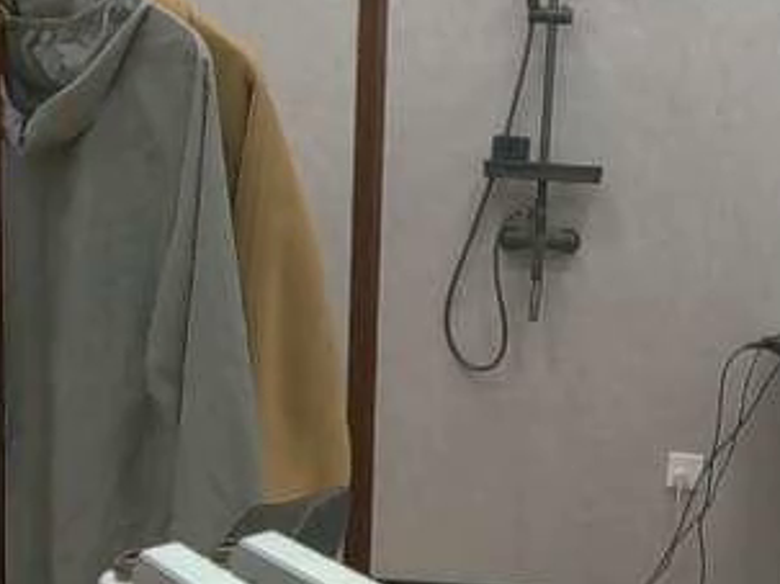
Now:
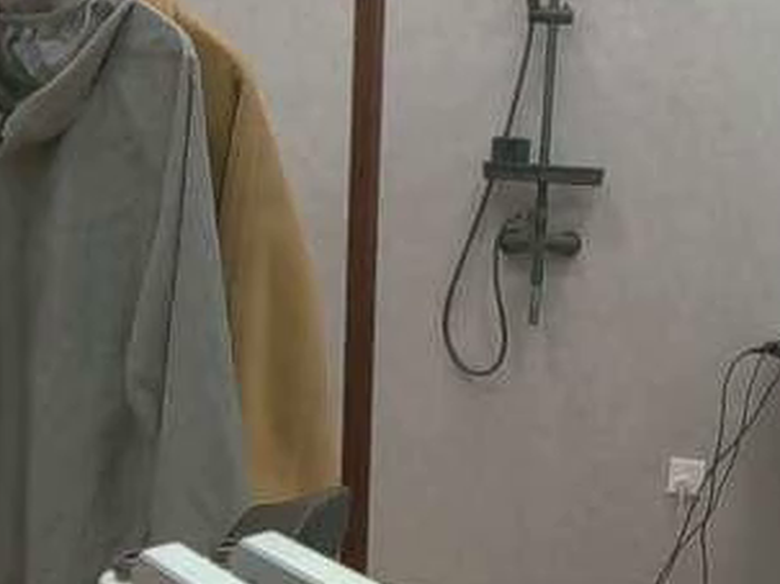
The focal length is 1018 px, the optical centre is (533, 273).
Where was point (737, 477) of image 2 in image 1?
[734, 472]
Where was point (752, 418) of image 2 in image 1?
[749, 412]
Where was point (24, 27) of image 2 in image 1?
[43, 30]
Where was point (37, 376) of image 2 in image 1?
[58, 368]
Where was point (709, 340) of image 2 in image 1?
[707, 336]
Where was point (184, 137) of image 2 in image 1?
[200, 137]
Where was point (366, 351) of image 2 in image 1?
[371, 346]
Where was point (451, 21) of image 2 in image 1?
[453, 22]
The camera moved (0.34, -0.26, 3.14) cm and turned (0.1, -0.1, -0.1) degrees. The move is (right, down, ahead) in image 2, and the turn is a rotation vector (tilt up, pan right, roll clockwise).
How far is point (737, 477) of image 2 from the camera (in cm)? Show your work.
In image 1: (734, 472)
Lens distortion: small
Corrected for the turn = (734, 472) rotated by (-0.1, 0.1, 0.1) degrees = (736, 474)
Shift in y = 474 - 477 = -3 px, too small to triangulate
Depth by eye ~ 239.9 cm
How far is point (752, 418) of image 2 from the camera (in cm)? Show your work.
In image 1: (749, 412)
Lens distortion: small
Corrected for the turn = (749, 412) rotated by (-0.1, 0.1, 0.1) degrees = (751, 414)
Shift in y = 414 - 418 = -4 px, too small to triangulate
Depth by eye ~ 238.0 cm
